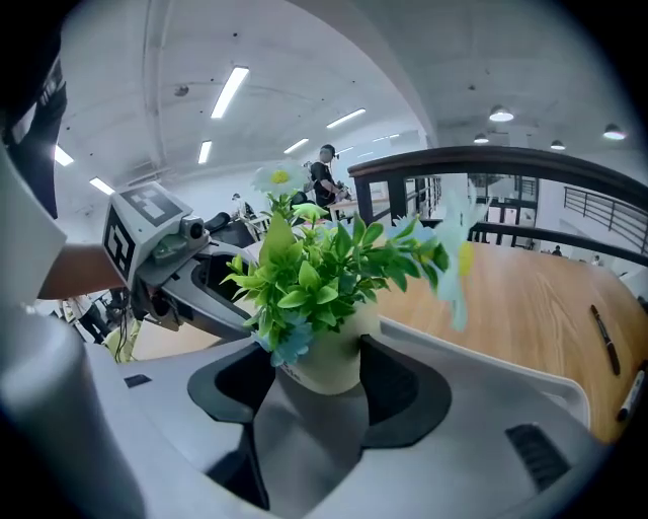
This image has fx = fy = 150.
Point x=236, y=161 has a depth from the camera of 454.6 centimetres.
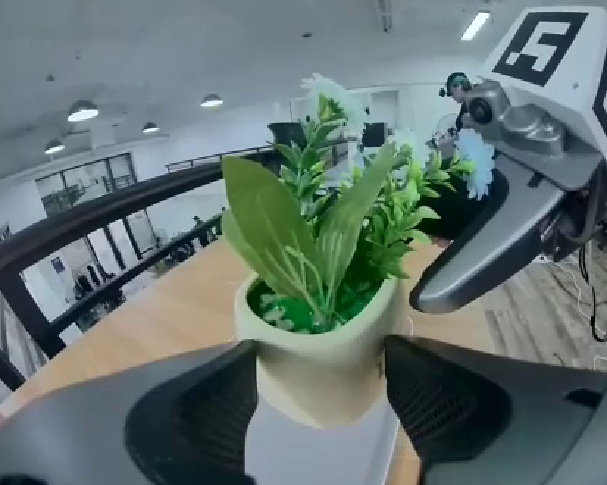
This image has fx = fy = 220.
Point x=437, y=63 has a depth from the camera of 369.9 centimetres.
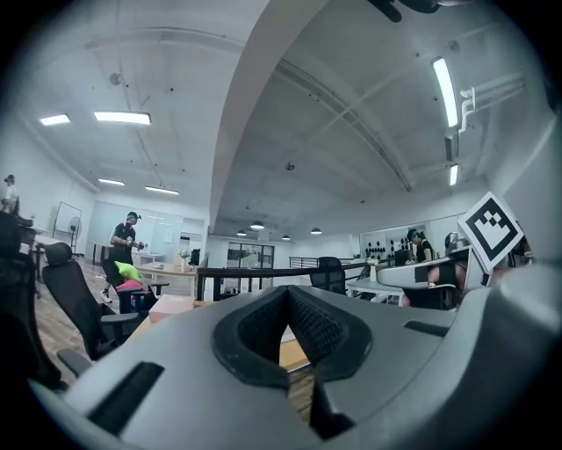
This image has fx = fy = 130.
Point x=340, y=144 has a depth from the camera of 267.8 centimetres.
